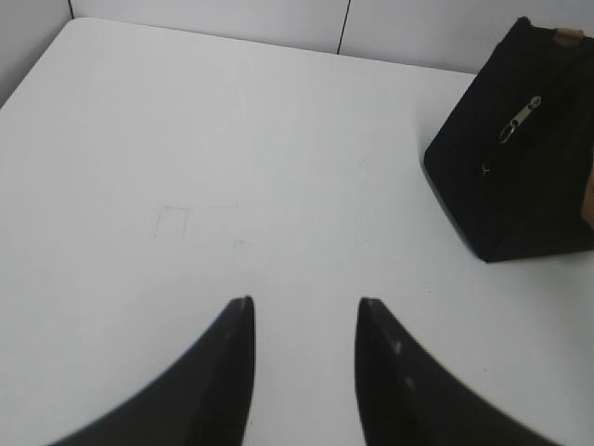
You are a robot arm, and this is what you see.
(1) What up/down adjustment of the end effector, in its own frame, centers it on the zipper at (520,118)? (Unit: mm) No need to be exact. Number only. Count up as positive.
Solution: 7
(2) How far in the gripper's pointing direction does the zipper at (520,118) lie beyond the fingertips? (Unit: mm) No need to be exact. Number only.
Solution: 302
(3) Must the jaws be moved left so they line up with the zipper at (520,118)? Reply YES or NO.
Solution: NO
